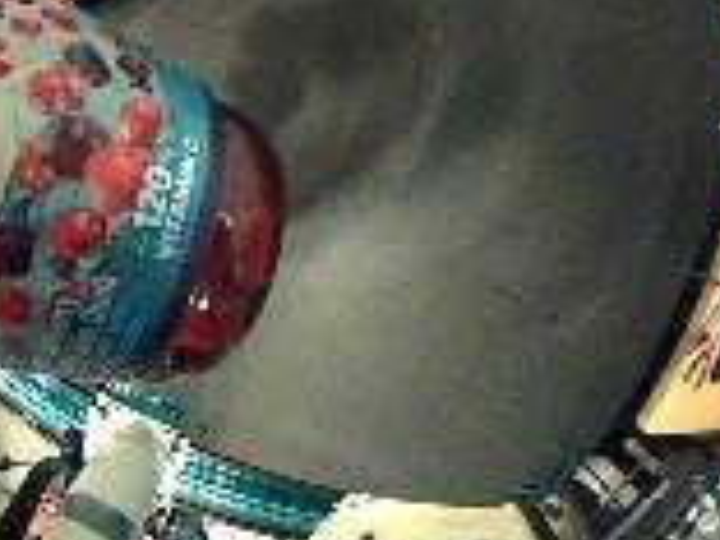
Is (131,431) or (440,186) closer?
(440,186)

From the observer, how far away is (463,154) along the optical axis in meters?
0.286

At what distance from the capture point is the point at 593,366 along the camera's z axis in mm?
367

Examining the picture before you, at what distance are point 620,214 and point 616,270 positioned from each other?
5.9cm

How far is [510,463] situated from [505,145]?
357mm

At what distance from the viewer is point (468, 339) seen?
331mm

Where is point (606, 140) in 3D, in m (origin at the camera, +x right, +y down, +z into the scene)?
(0.254, -0.113, 0.297)

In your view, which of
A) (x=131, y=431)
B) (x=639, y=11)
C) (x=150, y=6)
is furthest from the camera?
(x=131, y=431)

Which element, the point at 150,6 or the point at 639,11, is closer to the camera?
the point at 150,6

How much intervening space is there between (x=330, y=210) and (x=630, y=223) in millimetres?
317

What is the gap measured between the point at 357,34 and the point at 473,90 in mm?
113

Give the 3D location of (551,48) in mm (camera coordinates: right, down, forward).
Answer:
(192, -199, 267)

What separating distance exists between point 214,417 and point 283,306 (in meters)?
0.140

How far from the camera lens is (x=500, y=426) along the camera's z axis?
1.202 ft

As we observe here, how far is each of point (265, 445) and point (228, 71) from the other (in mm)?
354

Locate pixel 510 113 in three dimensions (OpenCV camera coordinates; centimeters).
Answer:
(13.9, -13.3, 28.1)

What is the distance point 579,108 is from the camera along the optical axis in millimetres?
285

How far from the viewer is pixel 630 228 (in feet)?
1.066

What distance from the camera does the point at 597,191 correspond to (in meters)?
0.309

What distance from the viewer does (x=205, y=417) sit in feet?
1.069

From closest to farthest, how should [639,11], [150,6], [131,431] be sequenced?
1. [150,6]
2. [639,11]
3. [131,431]

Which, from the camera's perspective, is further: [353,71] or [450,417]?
[450,417]

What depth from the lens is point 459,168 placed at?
0.288 meters
